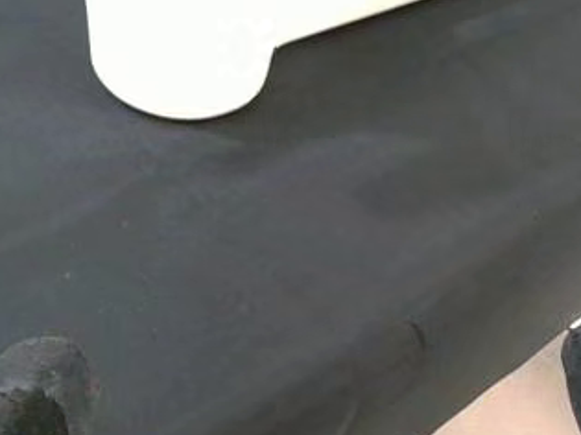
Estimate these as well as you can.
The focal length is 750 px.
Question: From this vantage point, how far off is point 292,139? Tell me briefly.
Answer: I'd estimate 26.8 cm.

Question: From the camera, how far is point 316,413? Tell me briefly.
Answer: Point 316,413 sits about 21.2 cm away.

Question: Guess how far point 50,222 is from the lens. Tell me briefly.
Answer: Its depth is about 22.3 cm.

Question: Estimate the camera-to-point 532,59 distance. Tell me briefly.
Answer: Estimated at 33.6 cm.

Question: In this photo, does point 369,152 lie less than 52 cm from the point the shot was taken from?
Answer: Yes

